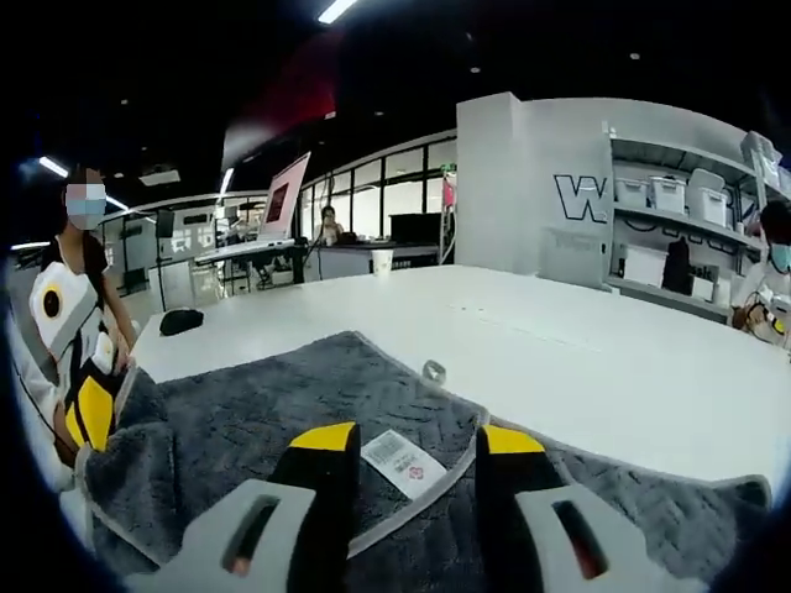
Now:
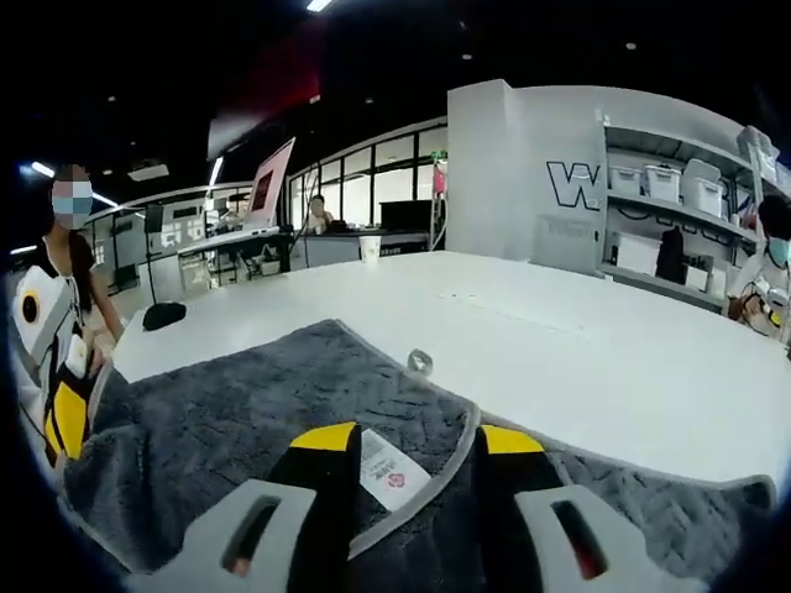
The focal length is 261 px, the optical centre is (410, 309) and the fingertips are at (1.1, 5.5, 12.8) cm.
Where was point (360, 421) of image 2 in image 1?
[380, 423]
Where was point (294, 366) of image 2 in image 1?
[316, 374]
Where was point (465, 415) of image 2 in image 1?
[476, 418]
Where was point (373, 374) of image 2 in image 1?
[392, 382]
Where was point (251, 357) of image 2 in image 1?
[274, 365]
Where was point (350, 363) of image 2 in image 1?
[369, 372]
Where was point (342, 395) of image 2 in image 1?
[365, 401]
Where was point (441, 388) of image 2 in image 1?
[454, 395]
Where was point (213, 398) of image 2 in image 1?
[239, 402]
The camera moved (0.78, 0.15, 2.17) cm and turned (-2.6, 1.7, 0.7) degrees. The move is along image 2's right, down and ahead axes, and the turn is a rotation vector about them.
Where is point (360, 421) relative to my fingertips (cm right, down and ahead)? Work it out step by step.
Same point in image 1: (380, 423)
Lens distortion: too large to triangulate
Estimated depth ≈ 15.8 cm
Right of the camera ≈ -3.3 cm
Down from the camera ≈ 7.4 cm
Offset = (right, down, depth) − fingertips = (-3.3, 7.4, 15.8) − (1.1, 5.5, 12.8) = (-4.4, 1.9, 3.0) cm
Between the fingers? no
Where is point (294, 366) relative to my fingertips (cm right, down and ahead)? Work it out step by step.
Same point in image 1: (316, 374)
Lens distortion: too large to triangulate
Estimated depth ≈ 21.9 cm
Right of the camera ≈ -10.6 cm
Down from the camera ≈ 5.2 cm
Offset = (right, down, depth) − fingertips = (-10.6, 5.2, 21.9) − (1.1, 5.5, 12.8) = (-11.7, -0.3, 9.1) cm
Between the fingers? no
